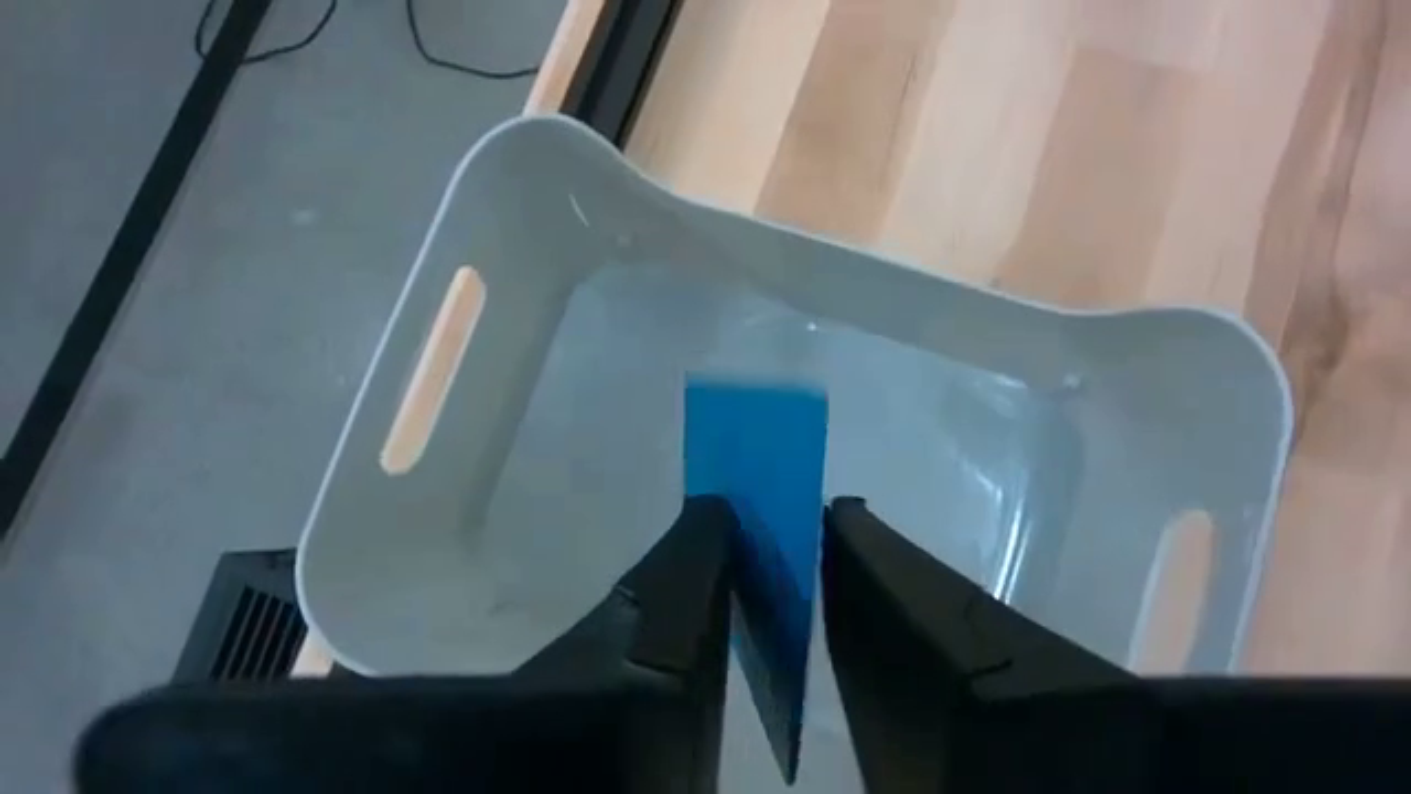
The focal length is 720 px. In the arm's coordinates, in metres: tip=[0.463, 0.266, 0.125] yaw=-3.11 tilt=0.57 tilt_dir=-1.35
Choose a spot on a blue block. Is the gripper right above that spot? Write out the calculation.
Blue block: at (757, 453)
Spot straight below the gripper: (777, 528)
Error right in the picture ≈ -0.002 m
Error up in the picture ≈ 0.009 m
Picture right, in the arm's axes = (cos(yaw), sin(yaw)) = (cos(-3.11), sin(-3.11)) = (-1.000, -0.032)
Picture up, in the arm's axes = (-sin(yaw), cos(yaw)) = (0.032, -1.000)
Move = error right · picture right + error up · picture up = -0.002 · (-1.000, -0.032) + 0.009 · (0.032, -1.000) = (0.002, -0.009) m
Target = tip + move = (0.463, 0.266) + (0.002, -0.009) = (0.465, 0.257) m
Distance to move = √(0.002² + (-0.009)²) = 0.009 m
Lined up (within 0.02 m)? 0.009 < 0.02, so yes
